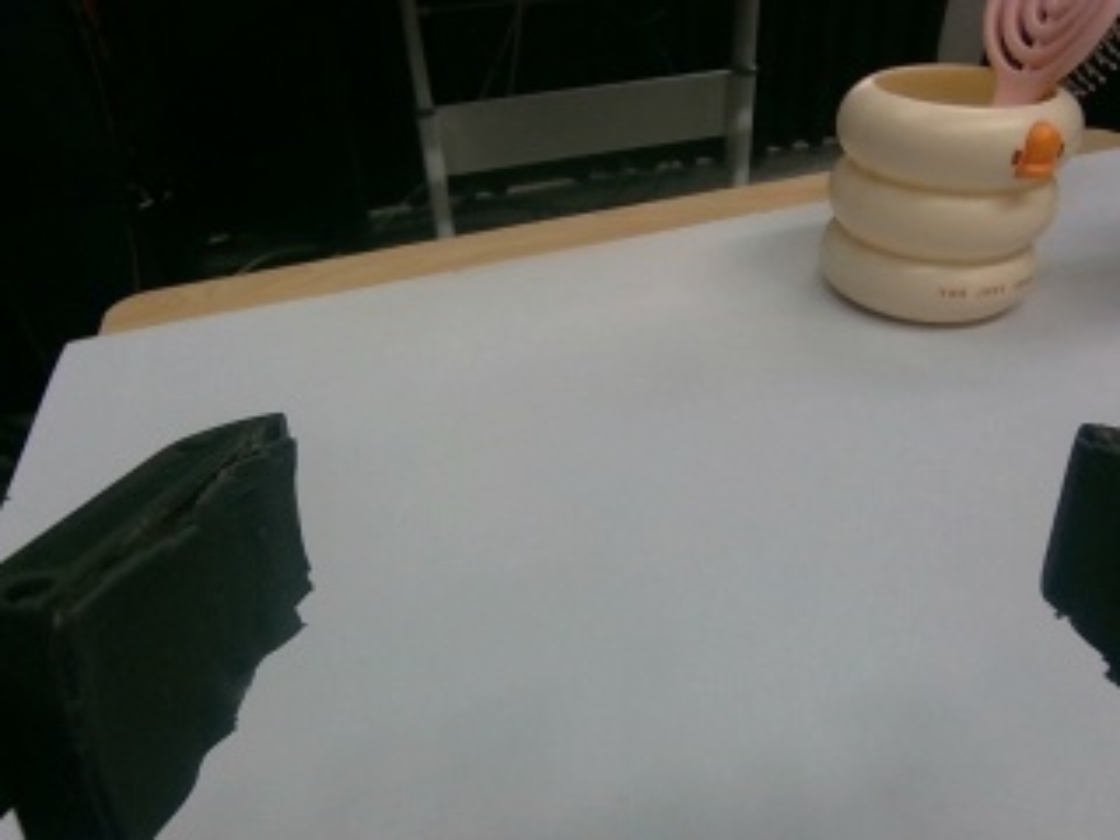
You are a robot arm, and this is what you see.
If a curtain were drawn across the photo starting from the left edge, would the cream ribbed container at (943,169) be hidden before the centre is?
no
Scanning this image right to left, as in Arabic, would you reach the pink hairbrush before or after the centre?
before
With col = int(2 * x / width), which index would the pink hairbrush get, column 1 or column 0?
column 1
